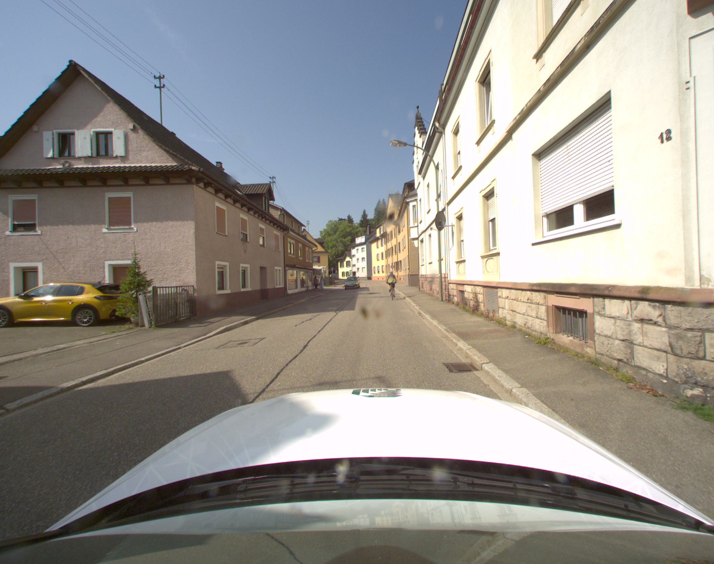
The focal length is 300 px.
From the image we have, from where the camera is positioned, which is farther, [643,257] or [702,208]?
[643,257]

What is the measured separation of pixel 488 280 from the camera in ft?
28.4

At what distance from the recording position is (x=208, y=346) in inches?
302

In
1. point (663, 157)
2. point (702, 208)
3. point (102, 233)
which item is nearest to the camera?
point (702, 208)

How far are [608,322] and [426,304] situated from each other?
31.6 feet

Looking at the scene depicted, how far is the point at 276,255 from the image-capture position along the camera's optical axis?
73.9 ft

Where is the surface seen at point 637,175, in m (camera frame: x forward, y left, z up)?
(3.39, -3.37, 1.26)

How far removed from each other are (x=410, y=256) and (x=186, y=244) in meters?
24.8

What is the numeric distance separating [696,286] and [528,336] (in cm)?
321

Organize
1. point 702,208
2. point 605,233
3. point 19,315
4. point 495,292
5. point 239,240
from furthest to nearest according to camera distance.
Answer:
point 239,240
point 19,315
point 495,292
point 605,233
point 702,208

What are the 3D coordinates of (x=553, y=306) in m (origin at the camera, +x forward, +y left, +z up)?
(5.29, -3.59, -0.44)

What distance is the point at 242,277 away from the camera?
681 inches

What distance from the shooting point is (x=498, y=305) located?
26.0 ft

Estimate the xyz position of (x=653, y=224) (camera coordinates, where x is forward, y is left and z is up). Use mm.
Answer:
(3217, -3380, 645)

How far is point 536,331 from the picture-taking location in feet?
19.1

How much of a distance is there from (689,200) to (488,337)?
13.1ft

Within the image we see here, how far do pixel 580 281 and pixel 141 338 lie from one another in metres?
10.4

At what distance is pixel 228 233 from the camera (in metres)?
15.0

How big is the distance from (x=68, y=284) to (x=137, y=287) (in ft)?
7.64

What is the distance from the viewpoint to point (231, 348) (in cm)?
724

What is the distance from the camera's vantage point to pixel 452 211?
506 inches

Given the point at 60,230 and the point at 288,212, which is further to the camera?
the point at 288,212

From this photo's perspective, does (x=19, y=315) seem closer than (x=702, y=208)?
No
